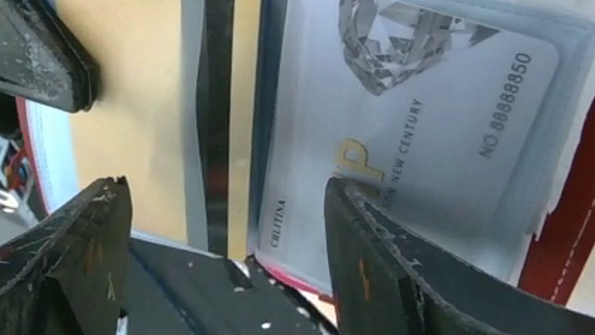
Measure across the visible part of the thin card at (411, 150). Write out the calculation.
Real size ≈ 5.2 cm
Edges: (274, 125), (514, 169)
Apparent size = √((514 − 274)² + (169 − 125)²) = 244 px
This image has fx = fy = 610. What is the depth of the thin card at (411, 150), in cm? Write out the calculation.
Depth = focal length × real size ÷ apparent size = 610 × 5.2 ÷ 244 = 13.0 cm
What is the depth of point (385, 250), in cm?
9.6
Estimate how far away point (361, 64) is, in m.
0.128
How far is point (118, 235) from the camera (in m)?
0.132
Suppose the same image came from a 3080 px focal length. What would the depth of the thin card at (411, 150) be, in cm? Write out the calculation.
Depth = focal length × real size ÷ apparent size = 3080 × 5.2 ÷ 244 = 65.6 cm
